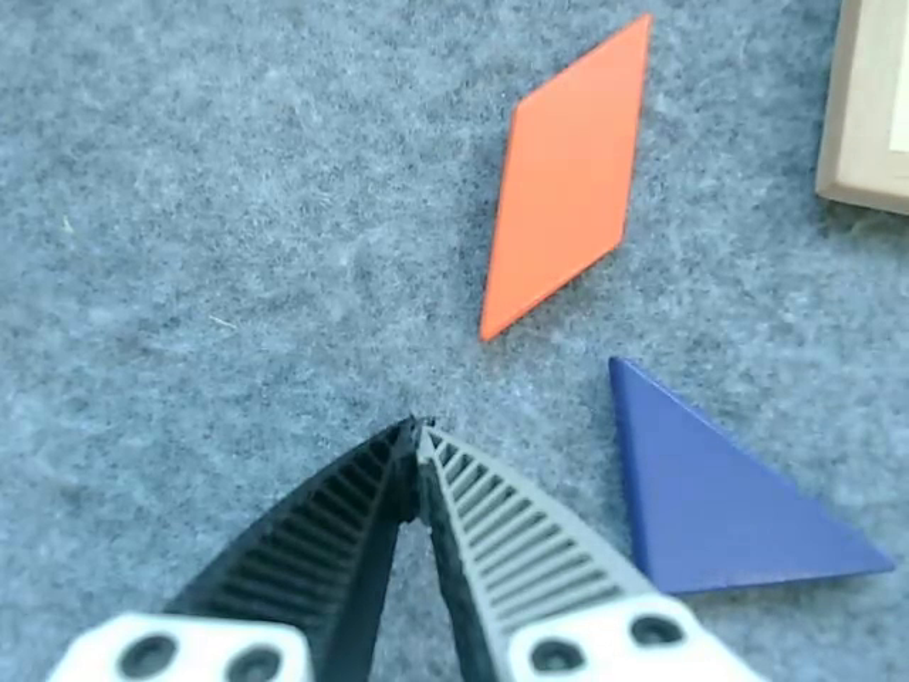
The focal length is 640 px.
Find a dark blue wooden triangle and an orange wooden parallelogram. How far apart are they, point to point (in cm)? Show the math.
Dark blue wooden triangle: pixel (717, 490), depth ≈ 12.1 cm
Orange wooden parallelogram: pixel (568, 171), depth ≈ 12.6 cm
Gap across the image ≈ 6.7 cm
Depth gap = 12.6 − 12.1 = 0.5 cm
Straight-line distance = √(gap across the image² + depth gap²) = √(6.7² + 0.5²) = 6.7 cm
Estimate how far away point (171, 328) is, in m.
0.134
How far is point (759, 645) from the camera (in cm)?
12.6
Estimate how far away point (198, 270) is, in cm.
13.5
